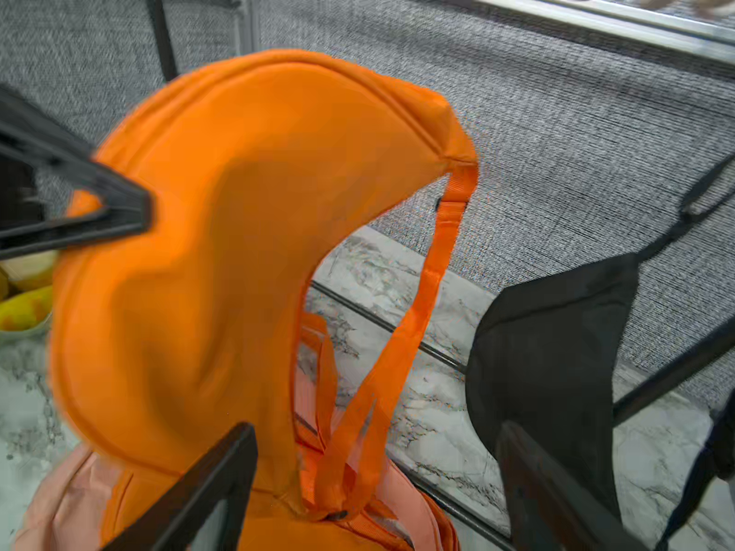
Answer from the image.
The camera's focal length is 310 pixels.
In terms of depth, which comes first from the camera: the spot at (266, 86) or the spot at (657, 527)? The nearer one is the spot at (266, 86).
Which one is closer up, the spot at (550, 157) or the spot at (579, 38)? Closer: the spot at (579, 38)
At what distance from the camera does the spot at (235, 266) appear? Depth: 0.145 metres.
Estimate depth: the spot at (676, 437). 0.500 metres or so.
